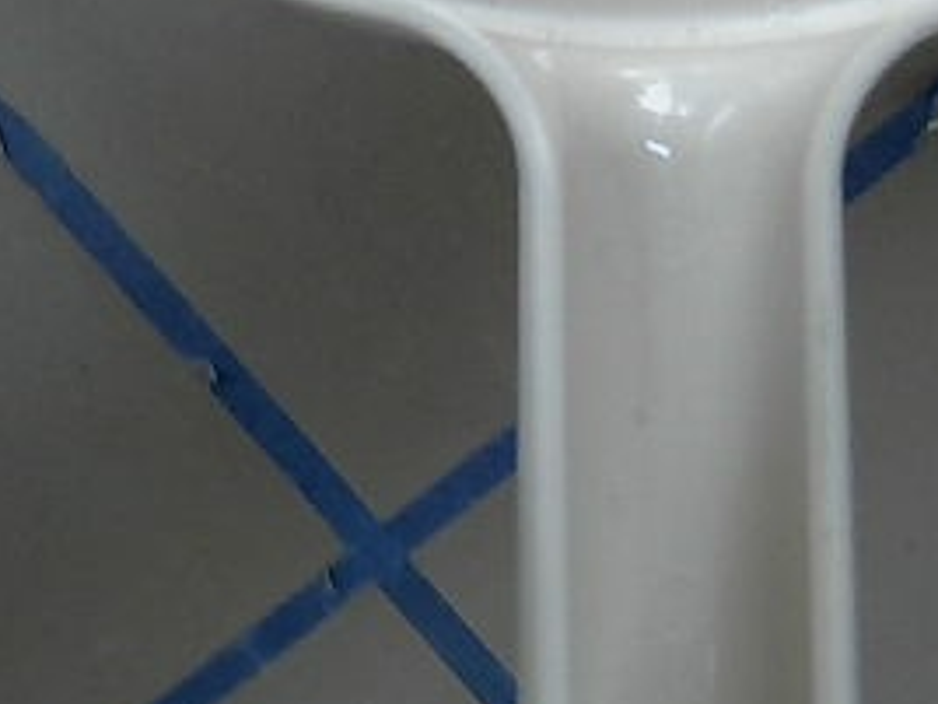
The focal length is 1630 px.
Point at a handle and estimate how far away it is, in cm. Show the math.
Position in the image: (691, 660)
Opposite edges: (526, 621), (852, 621)
Apparent size = 852 − 526 = 326 px
True size ≈ 2.9 cm
Depth = focal length × true size / apparent size = 1630 × 2.9 / 326 = 14.5 cm
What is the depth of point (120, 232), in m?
0.367
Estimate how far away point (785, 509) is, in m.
0.151
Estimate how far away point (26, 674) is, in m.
0.386
